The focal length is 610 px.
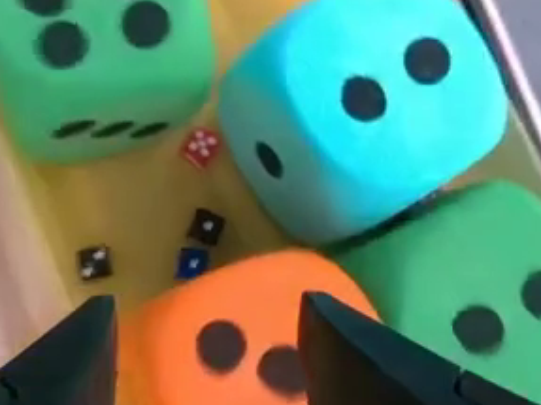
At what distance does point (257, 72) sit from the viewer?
221 millimetres

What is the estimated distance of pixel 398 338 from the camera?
0.091 meters

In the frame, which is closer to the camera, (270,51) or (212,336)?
(212,336)

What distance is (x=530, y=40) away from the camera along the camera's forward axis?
1443 mm

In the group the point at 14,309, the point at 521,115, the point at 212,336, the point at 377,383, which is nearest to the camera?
the point at 377,383

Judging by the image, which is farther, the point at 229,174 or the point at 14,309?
the point at 229,174

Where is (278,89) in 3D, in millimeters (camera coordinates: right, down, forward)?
(2, -39, 216)

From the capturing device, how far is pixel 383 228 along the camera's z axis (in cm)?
23.1

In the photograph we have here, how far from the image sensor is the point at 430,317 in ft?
0.697

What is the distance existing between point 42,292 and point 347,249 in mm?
130

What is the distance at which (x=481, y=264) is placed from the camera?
0.721 feet

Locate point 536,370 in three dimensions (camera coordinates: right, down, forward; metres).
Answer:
(0.086, 0.056, 0.217)

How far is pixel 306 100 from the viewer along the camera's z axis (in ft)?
0.702

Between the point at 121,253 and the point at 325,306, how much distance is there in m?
0.181

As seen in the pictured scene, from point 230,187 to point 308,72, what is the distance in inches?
3.38

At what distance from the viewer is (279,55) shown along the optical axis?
8.49 inches

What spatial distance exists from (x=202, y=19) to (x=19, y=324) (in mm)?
147

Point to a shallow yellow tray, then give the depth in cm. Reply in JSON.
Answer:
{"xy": [57, 198], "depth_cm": 26.4}
